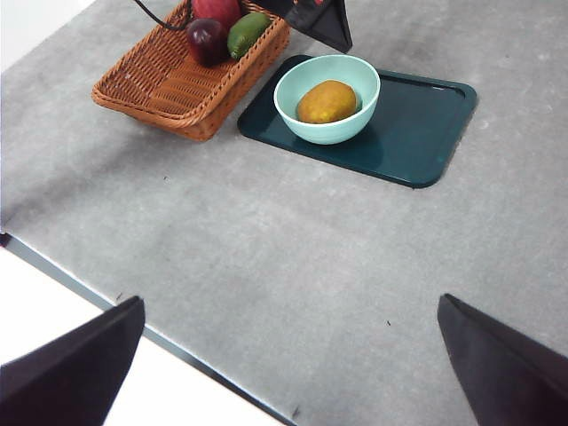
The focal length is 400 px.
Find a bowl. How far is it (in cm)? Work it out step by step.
Location: (346, 68)
Endpoints: (286, 123), (375, 70)
Size in the image = √((375 − 286)² + (123 − 70)²) = 104 px
Physical size ≈ 11.7 cm
Depth = focal length × physical size ÷ size in the image = 400 × 11.7 ÷ 104 = 45.0 cm
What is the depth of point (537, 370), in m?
0.079
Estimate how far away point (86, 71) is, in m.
0.681
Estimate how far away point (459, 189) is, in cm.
41.3
